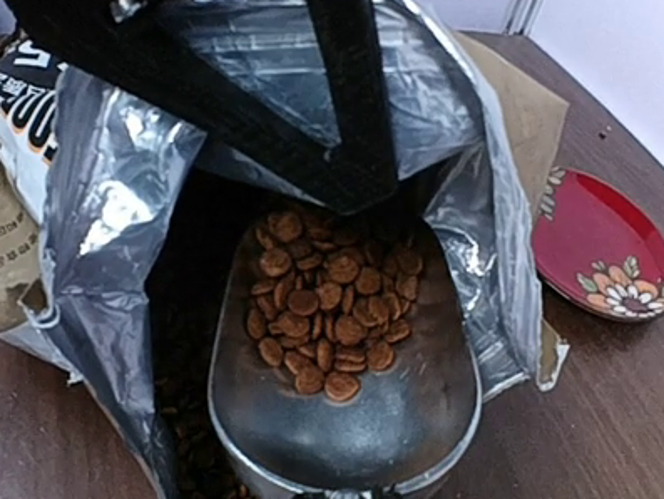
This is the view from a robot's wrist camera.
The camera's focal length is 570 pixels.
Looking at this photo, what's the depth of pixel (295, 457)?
The camera is 11.8cm from pixel (295, 457).
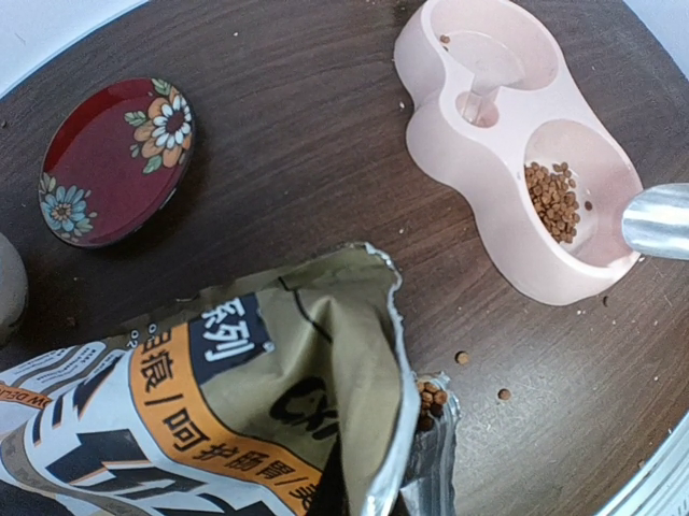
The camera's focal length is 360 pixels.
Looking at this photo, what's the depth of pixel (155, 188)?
The camera is 24.5cm from pixel (155, 188).
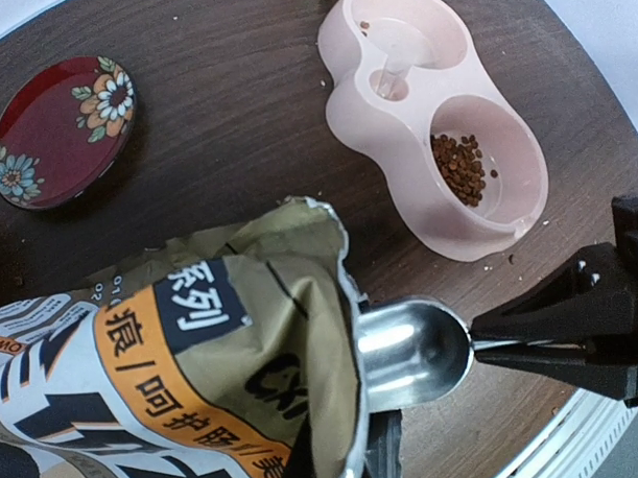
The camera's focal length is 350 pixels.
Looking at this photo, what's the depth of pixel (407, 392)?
The camera is 16.7cm from pixel (407, 392).
